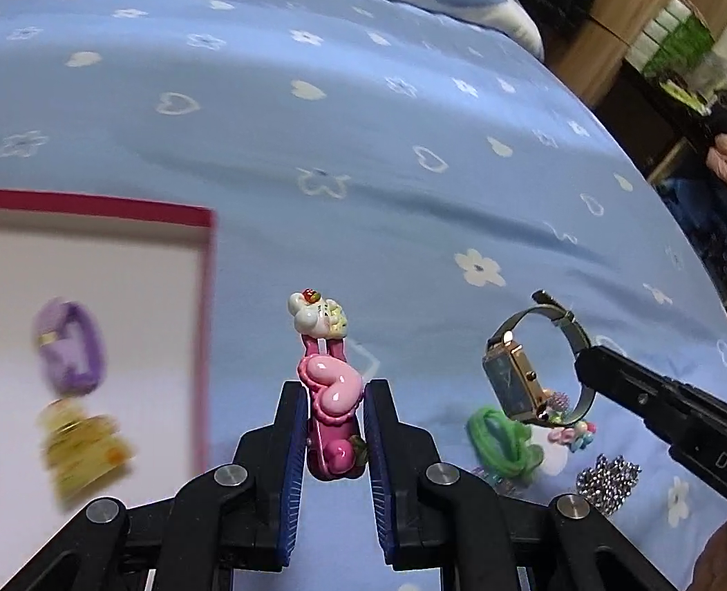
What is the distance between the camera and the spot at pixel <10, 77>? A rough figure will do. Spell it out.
two hundred sixty-eight millimetres
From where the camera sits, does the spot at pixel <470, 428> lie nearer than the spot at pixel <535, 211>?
yes
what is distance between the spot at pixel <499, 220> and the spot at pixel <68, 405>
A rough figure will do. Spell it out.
three hundred fifty-four millimetres
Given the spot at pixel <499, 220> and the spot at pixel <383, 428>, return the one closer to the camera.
the spot at pixel <383, 428>
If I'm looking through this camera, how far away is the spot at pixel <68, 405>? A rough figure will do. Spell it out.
one hundred forty-three millimetres
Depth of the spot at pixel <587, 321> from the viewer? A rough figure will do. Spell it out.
three hundred thirty-two millimetres
